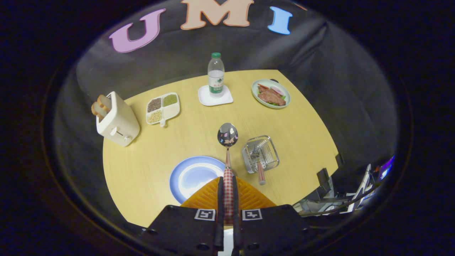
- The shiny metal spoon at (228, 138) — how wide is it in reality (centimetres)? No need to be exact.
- Probably around 4 cm.
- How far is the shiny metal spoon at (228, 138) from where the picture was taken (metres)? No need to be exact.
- 0.19 m, roughly.
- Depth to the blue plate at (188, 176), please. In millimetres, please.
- 319 mm, roughly.
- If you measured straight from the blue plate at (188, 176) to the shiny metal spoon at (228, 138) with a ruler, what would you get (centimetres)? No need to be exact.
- About 23 cm apart.
